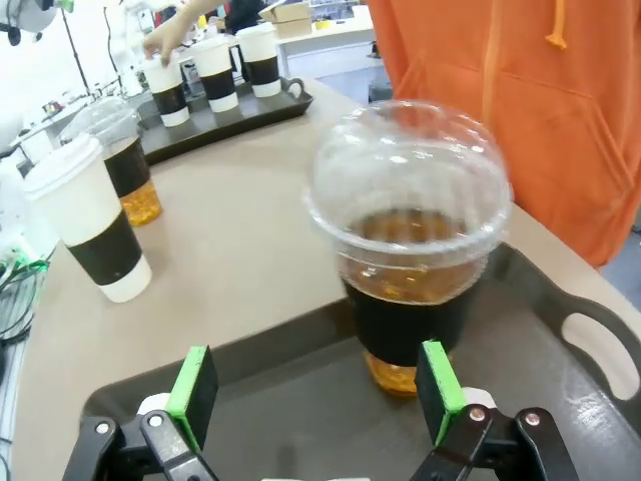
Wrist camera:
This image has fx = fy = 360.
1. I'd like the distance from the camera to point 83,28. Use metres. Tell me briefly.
The camera sees point 83,28 at a depth of 1.843 m.
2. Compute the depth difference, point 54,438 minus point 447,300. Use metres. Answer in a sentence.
Along the optical axis, point 54,438 lies beyond point 447,300 by 0.080 m.
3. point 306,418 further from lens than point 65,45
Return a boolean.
false
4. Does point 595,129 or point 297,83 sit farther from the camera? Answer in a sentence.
Between point 595,129 and point 297,83, the one lying at greater depth is point 297,83.
